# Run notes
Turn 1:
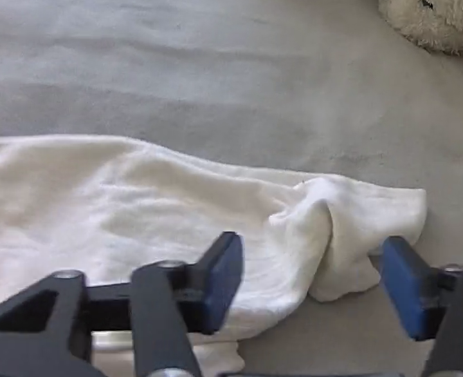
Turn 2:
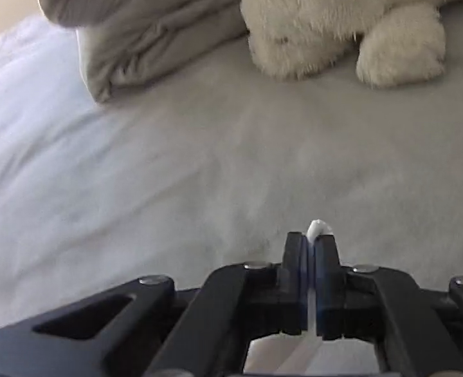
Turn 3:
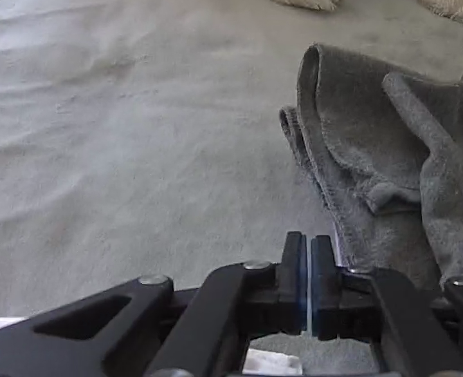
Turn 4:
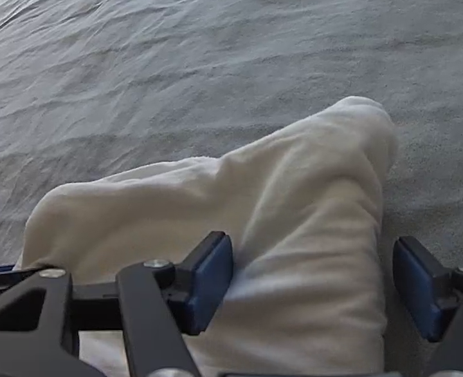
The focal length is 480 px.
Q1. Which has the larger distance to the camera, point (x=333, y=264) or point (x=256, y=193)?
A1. point (x=256, y=193)

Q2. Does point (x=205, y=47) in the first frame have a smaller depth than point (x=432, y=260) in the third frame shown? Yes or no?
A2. no

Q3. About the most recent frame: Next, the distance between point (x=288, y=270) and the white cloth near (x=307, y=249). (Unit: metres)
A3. 0.008

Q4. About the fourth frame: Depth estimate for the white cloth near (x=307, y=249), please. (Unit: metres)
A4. 0.125

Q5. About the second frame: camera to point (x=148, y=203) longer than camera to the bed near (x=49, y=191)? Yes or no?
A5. no

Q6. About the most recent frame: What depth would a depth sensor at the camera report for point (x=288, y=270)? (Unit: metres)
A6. 0.126

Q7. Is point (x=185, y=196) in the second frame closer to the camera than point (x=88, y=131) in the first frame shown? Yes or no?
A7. no

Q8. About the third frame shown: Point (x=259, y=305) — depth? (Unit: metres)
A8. 0.094

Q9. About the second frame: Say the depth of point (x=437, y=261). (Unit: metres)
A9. 0.242

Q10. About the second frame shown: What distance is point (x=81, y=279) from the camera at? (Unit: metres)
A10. 0.345

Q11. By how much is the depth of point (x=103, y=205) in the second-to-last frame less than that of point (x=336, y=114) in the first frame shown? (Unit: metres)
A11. 0.048

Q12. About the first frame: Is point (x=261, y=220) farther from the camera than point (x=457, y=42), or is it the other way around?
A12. point (x=457, y=42)

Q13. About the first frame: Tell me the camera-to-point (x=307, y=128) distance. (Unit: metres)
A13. 0.282

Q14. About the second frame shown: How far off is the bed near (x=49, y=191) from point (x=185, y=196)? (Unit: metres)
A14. 0.171

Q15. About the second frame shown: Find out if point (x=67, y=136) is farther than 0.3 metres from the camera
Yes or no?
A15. yes

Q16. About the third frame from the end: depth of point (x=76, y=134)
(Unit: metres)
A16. 0.525

